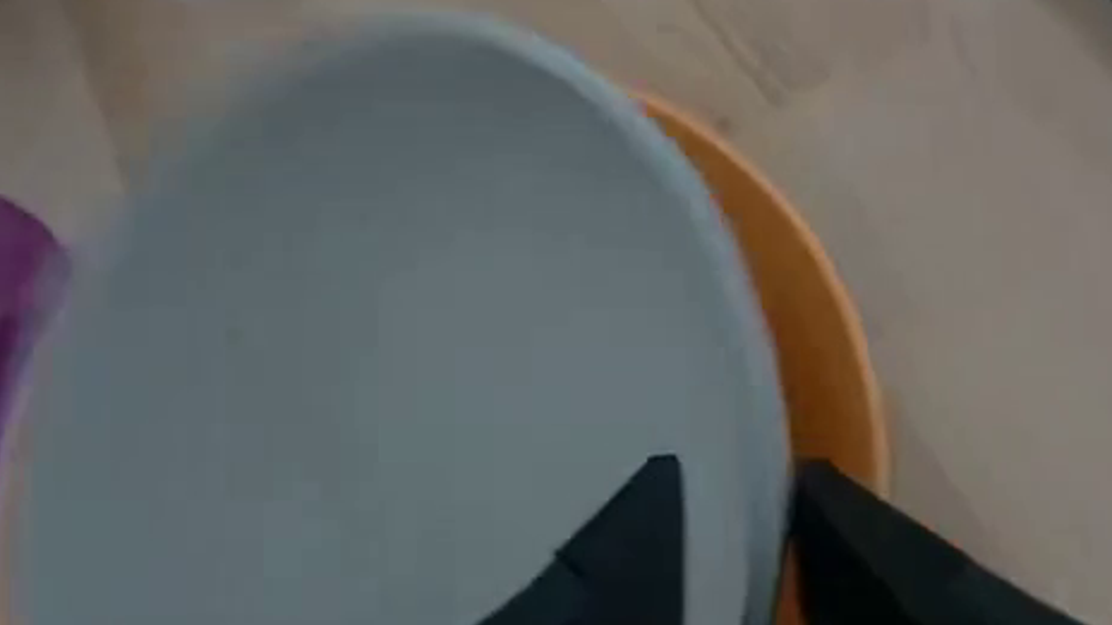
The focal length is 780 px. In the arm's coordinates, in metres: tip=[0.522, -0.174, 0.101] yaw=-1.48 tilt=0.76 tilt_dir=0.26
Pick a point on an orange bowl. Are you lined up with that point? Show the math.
Orange bowl: at (830, 405)
Where the gripper would land if lowered straight down: (749, 574)
Gap right in the picture: about 0.018 m
Gap up in the picture: about 0.021 m
Picture right, in the arm's axes = (cos(yaw), sin(yaw)) = (cos(-1.48), sin(-1.48)) = (0.091, -0.996)
Picture up, in the arm's axes = (-sin(yaw), cos(yaw)) = (0.996, 0.091)
Move = gap right * picture right + gap up * picture up = 0.018 * (0.091, -0.996) + 0.021 * (0.996, 0.091) = (0.023, -0.016) m
Target = tip + move = (0.522, -0.174) + (0.023, -0.016) = (0.545, -0.190) m
Distance to move = sqrt(0.023^2 + (-0.016)^2) = 0.028 m
Lined up (within 0.02 m)? 0.028 >= 0.02, so no
